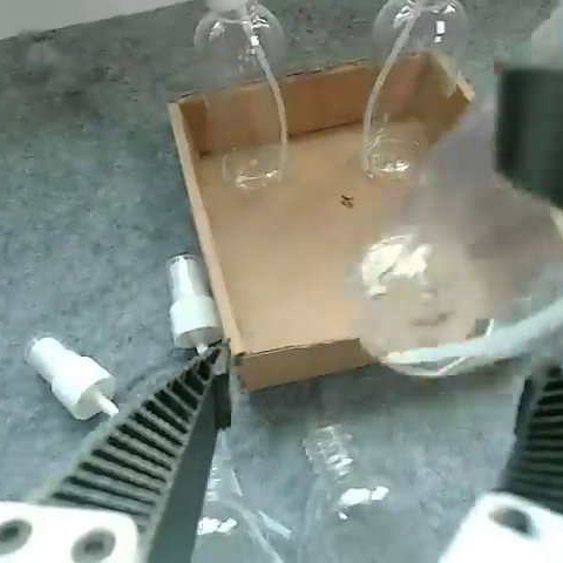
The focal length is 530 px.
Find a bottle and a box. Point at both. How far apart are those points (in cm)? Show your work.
Bottle: pixel (241, 43), depth ≈ 22.6 cm
Box: pixel (279, 245), depth ≈ 27.5 cm
Gap in the image plane ≈ 8.5 cm
Depth gap = 27.5 - 22.6 = 4.9 cm
Total distance = √(gap in the image plane² + depth gap²) = √(8.5² + 4.9²) = 9.8 cm
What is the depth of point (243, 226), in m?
0.28
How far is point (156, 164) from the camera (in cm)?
31.0
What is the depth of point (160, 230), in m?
0.28
